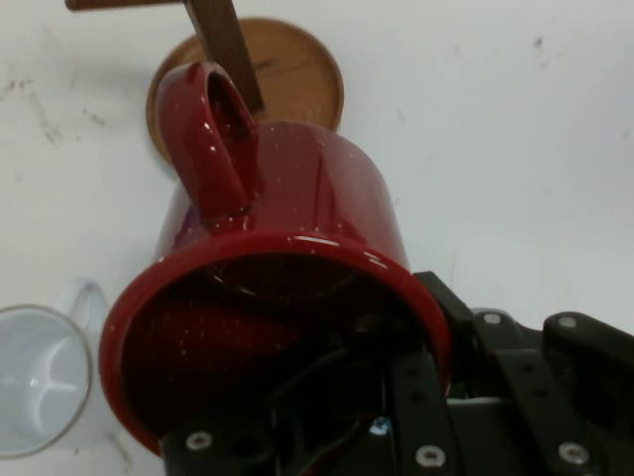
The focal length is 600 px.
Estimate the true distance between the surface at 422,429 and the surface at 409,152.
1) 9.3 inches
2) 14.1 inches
2) 14.1 inches

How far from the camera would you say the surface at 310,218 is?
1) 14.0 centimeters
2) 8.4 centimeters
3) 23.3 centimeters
1) 14.0 centimeters

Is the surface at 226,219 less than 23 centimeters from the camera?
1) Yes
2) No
1) Yes

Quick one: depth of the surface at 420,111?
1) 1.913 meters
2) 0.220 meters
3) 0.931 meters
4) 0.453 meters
4) 0.453 meters

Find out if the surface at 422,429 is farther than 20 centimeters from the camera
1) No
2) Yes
1) No

